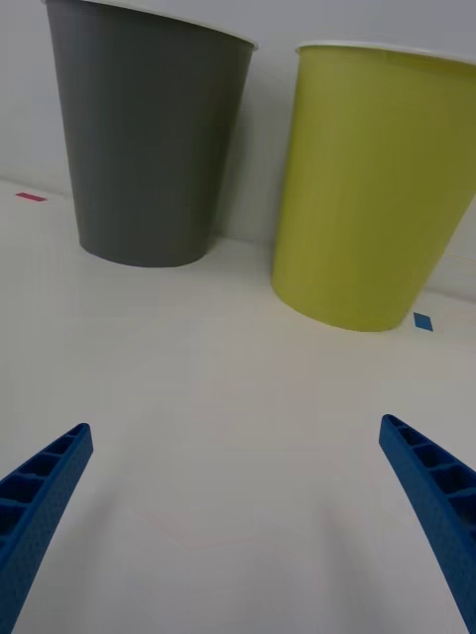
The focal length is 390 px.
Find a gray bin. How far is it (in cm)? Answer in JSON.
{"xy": [149, 124], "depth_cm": 34.8}
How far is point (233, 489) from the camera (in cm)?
21.0
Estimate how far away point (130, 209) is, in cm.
39.4
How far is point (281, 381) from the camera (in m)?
0.298
